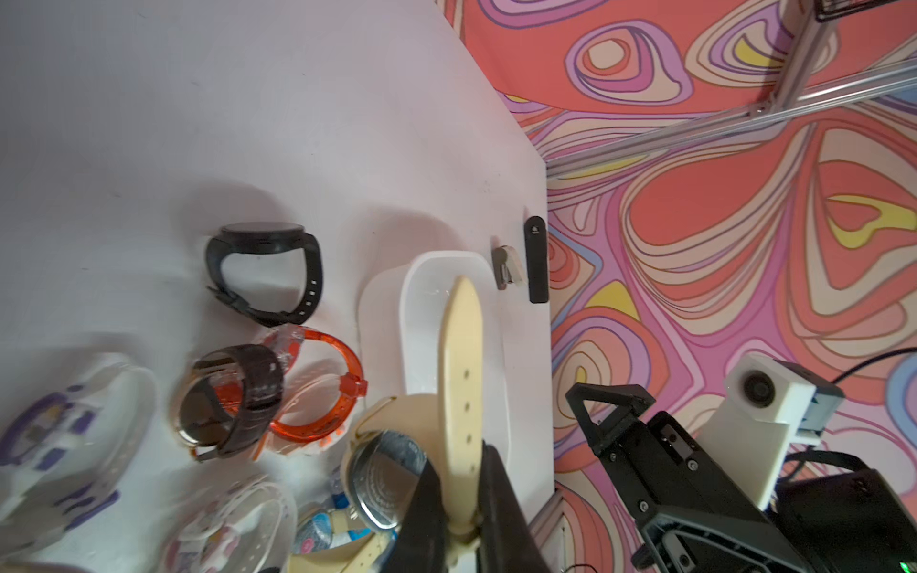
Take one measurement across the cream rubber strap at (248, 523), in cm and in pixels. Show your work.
Actual size ≈ 6.6 cm
Edges: (186, 523), (295, 523)
Apparent size = 295 − 186 = 109 px
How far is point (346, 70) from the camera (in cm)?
28.9
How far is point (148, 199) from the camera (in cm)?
17.0
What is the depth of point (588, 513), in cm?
68.4
